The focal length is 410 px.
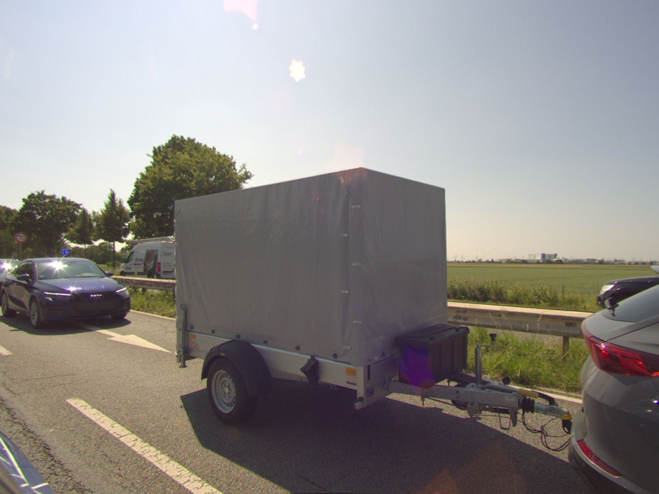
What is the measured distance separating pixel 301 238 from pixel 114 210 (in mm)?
57024

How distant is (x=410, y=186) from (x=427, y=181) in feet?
1.03

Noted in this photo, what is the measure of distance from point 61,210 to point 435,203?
74.5 m

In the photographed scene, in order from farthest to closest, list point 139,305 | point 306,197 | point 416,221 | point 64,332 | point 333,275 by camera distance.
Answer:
point 139,305 > point 64,332 > point 416,221 > point 306,197 > point 333,275

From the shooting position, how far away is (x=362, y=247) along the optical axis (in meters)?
2.84

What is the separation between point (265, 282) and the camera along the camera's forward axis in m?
3.48

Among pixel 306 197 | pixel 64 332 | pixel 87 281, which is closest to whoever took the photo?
pixel 306 197

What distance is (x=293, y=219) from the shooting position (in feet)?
10.8

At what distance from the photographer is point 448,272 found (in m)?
3.81

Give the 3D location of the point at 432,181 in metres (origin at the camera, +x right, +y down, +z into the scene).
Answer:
(0.92, -0.56, 3.62)

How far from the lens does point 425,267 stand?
350 centimetres

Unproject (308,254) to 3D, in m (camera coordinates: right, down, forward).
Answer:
(-0.16, 0.06, 3.17)

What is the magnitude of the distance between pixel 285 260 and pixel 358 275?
0.75 metres

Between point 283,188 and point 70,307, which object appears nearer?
point 283,188

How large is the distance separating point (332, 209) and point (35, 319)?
8.25 m

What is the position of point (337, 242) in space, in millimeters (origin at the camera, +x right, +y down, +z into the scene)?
(64, -35, 2998)

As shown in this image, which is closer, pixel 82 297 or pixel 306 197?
pixel 306 197

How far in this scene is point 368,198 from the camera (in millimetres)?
2872

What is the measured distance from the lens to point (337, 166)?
3034 millimetres

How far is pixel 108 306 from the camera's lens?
29.0 ft

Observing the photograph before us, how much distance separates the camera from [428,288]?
359 centimetres

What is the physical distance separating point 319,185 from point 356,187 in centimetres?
37

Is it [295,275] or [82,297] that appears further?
[82,297]
